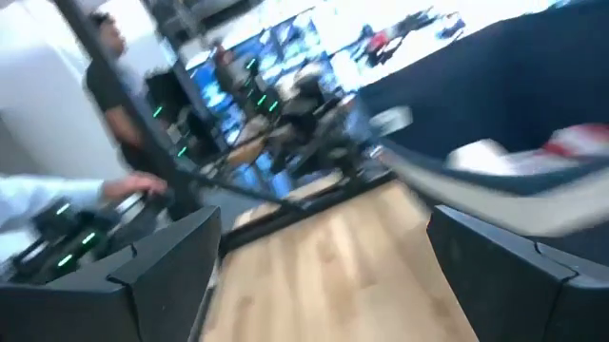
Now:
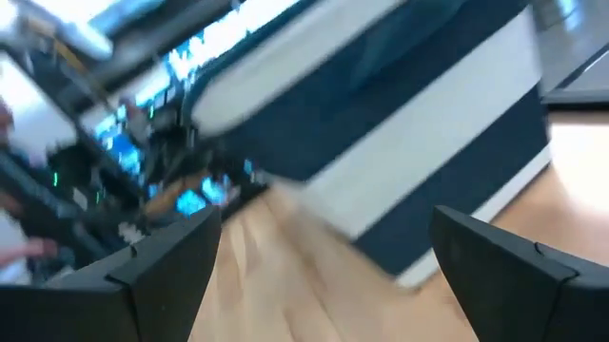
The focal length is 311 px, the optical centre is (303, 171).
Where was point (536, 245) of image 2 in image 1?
on the gripper
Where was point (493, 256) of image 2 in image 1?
on the gripper
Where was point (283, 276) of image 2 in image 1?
[405, 310]
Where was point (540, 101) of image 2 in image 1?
out of view
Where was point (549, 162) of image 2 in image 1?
out of view
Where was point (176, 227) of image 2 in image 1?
on the gripper
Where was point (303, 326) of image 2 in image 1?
out of view
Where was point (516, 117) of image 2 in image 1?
out of view
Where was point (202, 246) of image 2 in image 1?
on the gripper
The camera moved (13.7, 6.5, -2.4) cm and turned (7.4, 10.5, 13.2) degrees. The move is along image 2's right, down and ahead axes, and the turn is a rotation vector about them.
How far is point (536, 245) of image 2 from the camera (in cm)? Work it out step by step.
Same point in image 1: it moves with the camera, so can't triangulate
Depth by eye: about 7.5 cm
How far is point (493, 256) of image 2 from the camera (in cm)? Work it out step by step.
Same point in image 1: it moves with the camera, so can't triangulate
Depth by eye: about 7.7 cm
